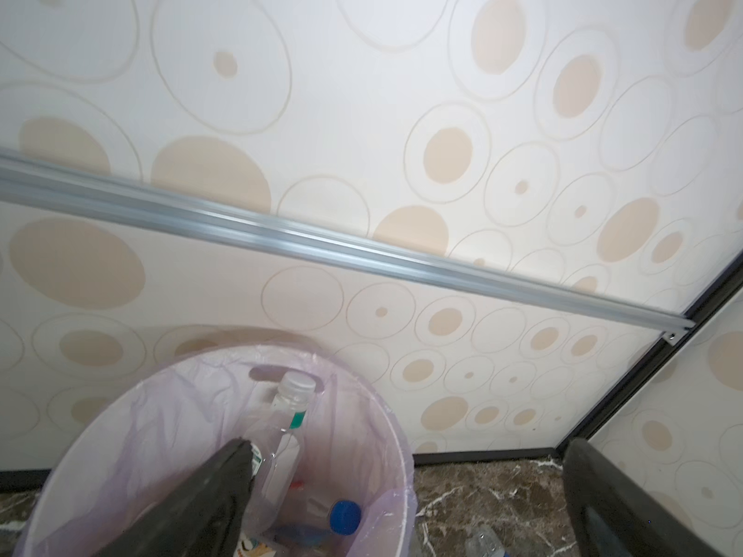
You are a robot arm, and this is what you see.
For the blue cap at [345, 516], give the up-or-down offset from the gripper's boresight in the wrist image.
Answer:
down: 29.8 centimetres
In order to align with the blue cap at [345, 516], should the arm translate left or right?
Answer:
left
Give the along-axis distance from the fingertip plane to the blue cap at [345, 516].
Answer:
14.3 centimetres
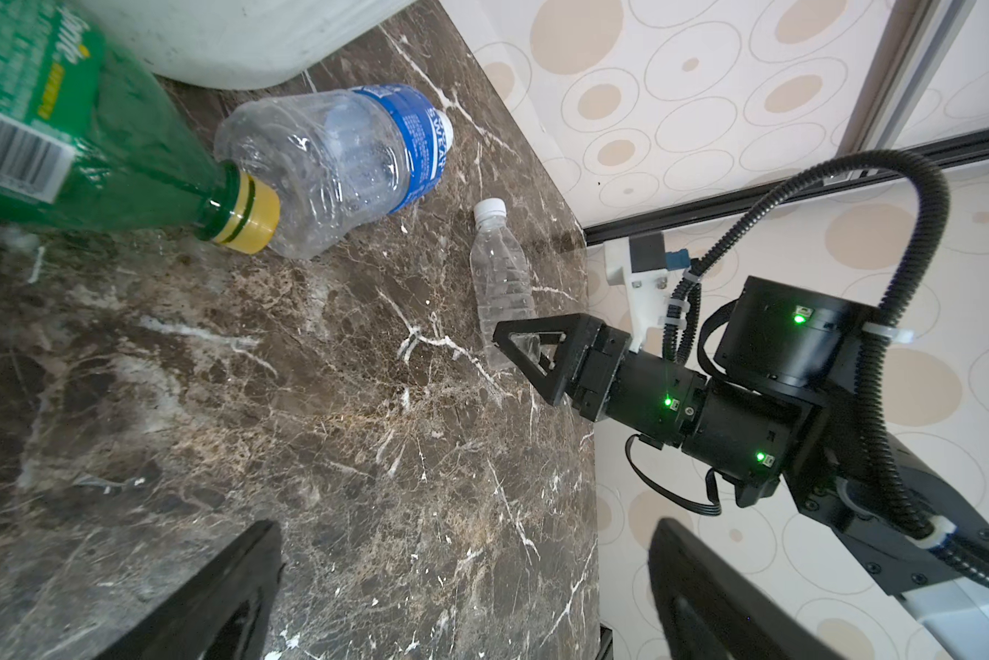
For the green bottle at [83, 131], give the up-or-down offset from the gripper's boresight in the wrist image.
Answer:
up: 8.8 centimetres
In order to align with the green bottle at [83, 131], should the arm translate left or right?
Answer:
left
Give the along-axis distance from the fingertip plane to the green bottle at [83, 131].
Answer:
4.9 centimetres
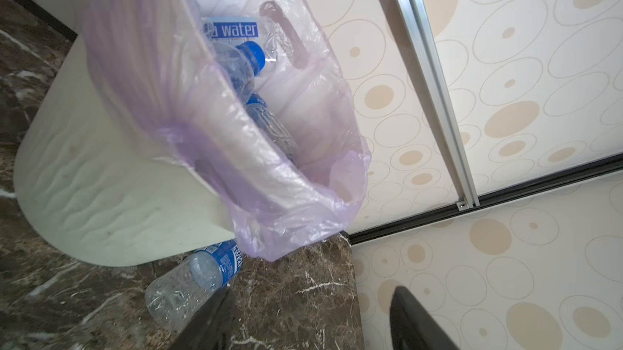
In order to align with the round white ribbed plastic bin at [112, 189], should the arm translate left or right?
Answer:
left
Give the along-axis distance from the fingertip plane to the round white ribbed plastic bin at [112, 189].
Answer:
9.2 centimetres
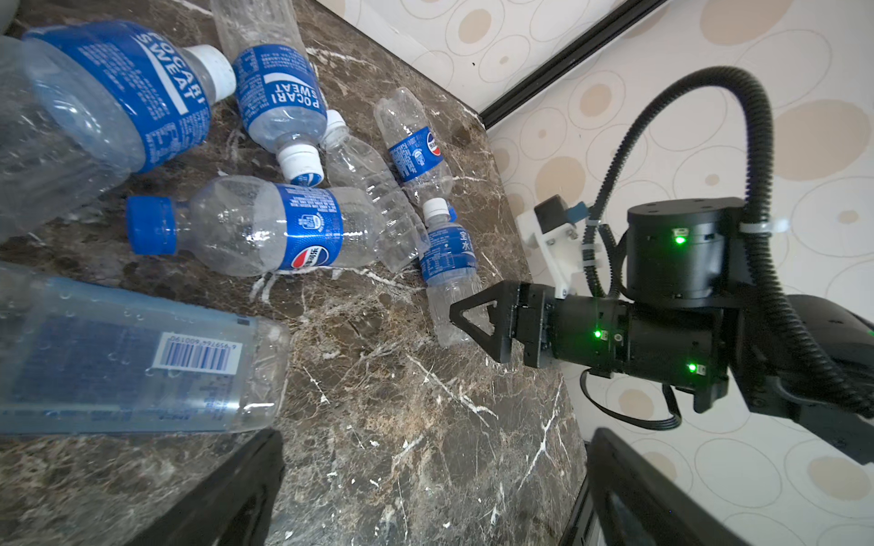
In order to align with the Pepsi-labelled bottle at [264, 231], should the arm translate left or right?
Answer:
left
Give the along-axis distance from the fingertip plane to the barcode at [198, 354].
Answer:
5.1 centimetres
